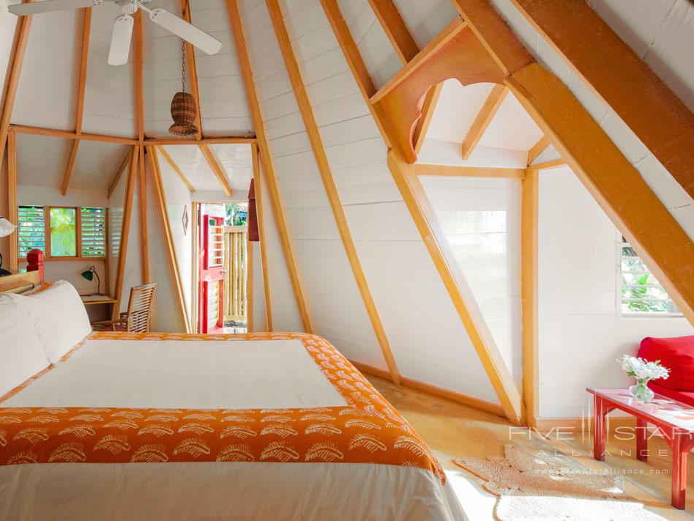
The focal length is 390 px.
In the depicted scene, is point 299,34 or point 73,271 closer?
point 299,34

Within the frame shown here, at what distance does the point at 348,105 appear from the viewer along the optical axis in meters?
2.73

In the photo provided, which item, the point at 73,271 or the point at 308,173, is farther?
the point at 73,271

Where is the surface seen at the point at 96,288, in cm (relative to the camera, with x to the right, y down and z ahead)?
(-287, 32, 444)

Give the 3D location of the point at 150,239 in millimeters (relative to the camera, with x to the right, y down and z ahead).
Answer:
(-2208, -231, 4353)

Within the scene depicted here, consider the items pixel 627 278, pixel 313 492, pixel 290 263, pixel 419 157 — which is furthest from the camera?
pixel 290 263

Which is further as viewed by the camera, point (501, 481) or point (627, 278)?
point (627, 278)

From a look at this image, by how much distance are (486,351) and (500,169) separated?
4.33ft

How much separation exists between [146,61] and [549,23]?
3630mm

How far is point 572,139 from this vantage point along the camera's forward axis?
44.0 inches

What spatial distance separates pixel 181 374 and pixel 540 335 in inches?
99.6

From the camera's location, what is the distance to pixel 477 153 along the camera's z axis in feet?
9.12

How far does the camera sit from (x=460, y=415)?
3.13m

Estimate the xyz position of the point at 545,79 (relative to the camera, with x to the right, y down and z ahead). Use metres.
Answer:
(0.60, -0.55, 1.20)

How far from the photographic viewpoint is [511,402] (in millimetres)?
2992

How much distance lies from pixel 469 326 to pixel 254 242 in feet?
7.91

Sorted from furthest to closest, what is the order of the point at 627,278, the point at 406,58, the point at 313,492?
the point at 627,278 > the point at 406,58 > the point at 313,492

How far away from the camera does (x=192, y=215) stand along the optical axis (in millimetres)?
5428

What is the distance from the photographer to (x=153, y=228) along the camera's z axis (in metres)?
4.36

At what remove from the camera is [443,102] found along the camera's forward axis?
240cm

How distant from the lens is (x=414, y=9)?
1922 mm

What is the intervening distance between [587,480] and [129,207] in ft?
15.1

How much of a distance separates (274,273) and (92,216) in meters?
2.31
